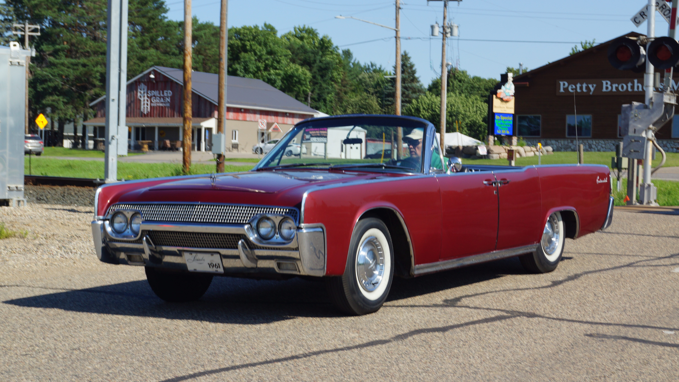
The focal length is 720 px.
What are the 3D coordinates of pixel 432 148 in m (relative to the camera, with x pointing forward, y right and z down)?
(6.39, 0.82, -0.38)

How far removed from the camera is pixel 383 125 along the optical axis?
6.51m

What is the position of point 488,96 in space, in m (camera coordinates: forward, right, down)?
(48.59, 10.05, -6.33)

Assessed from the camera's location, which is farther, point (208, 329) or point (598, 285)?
point (598, 285)

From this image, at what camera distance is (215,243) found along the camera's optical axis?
5.01m

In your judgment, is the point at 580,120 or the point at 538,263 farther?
the point at 580,120

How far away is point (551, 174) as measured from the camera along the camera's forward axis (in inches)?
293

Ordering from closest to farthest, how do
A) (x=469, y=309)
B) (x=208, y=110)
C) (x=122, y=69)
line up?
(x=469, y=309)
(x=122, y=69)
(x=208, y=110)

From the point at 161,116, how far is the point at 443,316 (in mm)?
61246

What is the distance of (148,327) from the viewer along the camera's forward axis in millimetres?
5105

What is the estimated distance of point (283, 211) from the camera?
485cm

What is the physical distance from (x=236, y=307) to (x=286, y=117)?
59.4m

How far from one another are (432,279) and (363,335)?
2536mm

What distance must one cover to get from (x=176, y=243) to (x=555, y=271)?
4330 millimetres

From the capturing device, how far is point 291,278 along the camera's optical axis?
6504 millimetres

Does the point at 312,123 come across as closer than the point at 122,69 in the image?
Yes

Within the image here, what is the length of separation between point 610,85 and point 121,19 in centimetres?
3951

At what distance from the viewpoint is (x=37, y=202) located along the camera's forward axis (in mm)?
16281

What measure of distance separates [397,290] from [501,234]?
1.08 metres

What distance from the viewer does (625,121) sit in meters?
15.2

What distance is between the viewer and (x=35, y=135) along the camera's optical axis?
4775cm

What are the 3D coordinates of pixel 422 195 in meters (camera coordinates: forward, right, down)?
(5.75, 0.66, 0.03)

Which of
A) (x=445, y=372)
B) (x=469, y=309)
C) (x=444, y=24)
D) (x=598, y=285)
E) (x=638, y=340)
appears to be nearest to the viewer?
(x=445, y=372)
